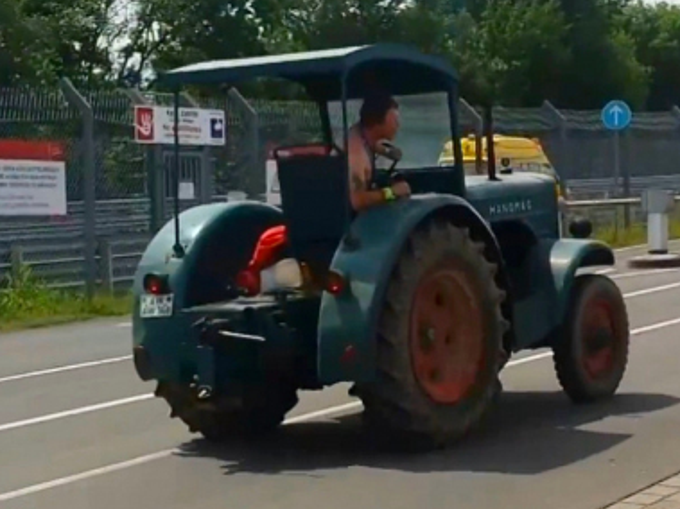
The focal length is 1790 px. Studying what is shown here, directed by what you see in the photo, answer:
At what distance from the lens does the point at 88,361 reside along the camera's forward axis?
1603cm

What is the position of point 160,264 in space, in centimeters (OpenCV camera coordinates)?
(-109, 6, 1092)

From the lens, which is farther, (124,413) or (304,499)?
(124,413)

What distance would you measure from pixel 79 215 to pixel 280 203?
12530mm

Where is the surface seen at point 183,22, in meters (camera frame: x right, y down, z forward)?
(-6.08, -9.05, 70.00)

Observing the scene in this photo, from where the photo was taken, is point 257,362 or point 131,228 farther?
point 131,228

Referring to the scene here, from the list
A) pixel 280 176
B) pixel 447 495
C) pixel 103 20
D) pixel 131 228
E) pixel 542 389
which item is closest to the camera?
pixel 447 495

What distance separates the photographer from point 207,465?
1033cm

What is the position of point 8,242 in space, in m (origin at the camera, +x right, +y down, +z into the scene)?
(-4.07, -0.14, 22.14)

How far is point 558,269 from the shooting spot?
38.9 ft

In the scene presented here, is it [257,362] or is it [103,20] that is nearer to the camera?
[257,362]

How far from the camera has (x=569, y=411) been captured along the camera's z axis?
11985mm

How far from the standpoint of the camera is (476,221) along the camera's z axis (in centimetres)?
1094

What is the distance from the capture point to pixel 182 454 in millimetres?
10711

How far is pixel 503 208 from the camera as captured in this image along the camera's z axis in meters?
11.9

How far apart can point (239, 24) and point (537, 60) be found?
13045mm

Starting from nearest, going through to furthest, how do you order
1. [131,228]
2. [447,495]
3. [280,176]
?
[447,495] → [280,176] → [131,228]

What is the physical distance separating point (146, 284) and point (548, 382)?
153 inches

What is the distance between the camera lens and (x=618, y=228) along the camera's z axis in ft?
115

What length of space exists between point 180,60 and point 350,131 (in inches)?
2303

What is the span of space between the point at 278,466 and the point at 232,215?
188cm

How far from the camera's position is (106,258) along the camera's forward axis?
2343cm

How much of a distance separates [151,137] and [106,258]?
1.69 meters
